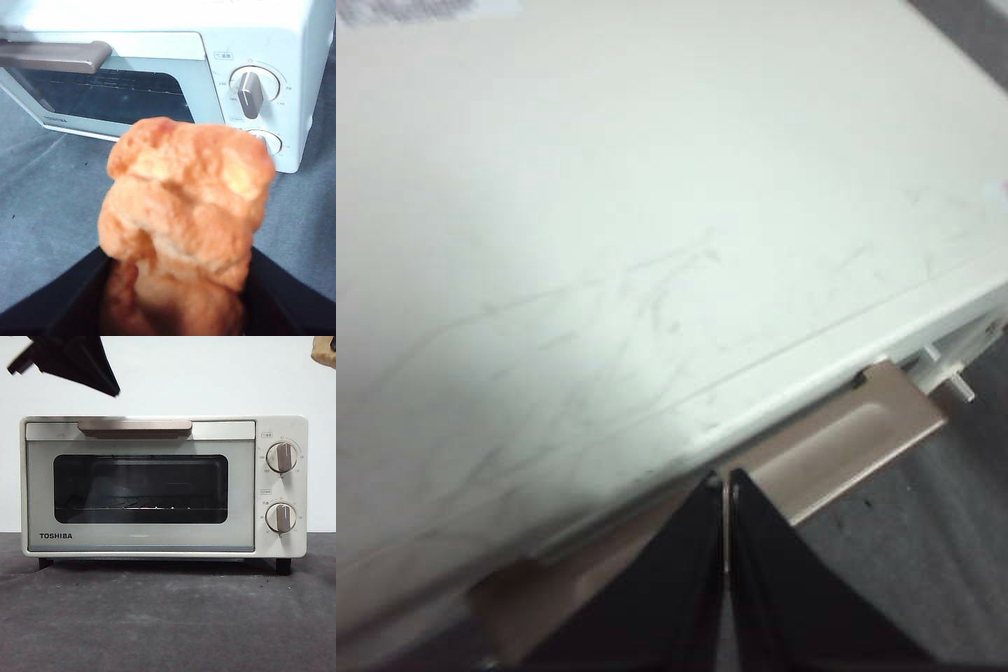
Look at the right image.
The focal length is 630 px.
For alignment with the handle near (857, 434), the direction of travel is right.
To be level with the handle near (857, 434), the gripper must still advance 4.5 centimeters.
